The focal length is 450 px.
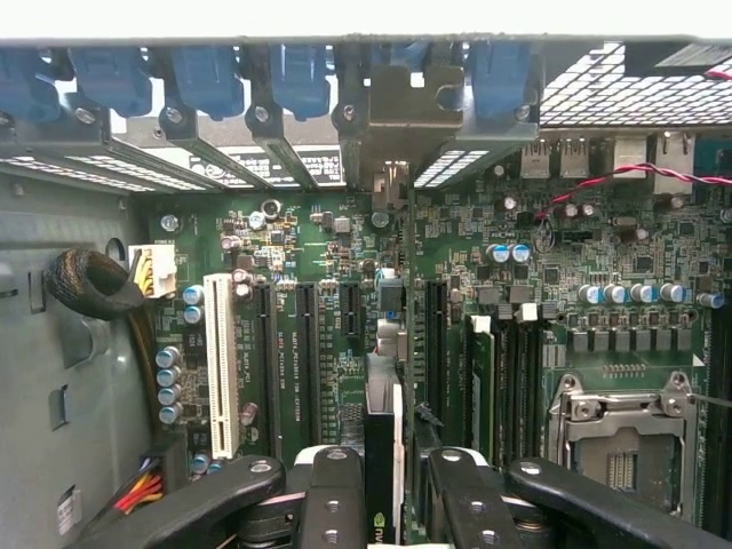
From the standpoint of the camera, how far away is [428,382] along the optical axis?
0.718 feet

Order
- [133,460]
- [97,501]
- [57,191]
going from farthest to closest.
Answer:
1. [133,460]
2. [97,501]
3. [57,191]

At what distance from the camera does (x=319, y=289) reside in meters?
0.22

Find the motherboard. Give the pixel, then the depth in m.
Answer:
[573, 262], 0.218 m

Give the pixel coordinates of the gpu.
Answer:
(387, 382)

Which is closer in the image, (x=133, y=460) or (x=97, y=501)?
(x=97, y=501)

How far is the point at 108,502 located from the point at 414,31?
7.98 inches

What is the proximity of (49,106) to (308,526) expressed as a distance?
0.336ft

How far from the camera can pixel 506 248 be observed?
0.21 m

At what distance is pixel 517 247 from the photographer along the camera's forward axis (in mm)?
211

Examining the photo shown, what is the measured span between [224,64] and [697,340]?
0.25 meters

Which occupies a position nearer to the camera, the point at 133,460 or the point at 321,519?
the point at 321,519

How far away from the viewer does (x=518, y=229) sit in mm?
216

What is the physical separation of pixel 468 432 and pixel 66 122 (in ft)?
0.66

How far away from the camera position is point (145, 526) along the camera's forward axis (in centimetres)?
7.8

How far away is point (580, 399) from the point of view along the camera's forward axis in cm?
22.0

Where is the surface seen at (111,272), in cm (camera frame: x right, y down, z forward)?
(-9.9, -0.3, 17.4)

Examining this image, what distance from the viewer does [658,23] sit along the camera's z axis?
0.07 metres

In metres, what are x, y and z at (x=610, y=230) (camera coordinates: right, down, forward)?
(0.119, -0.024, 0.217)
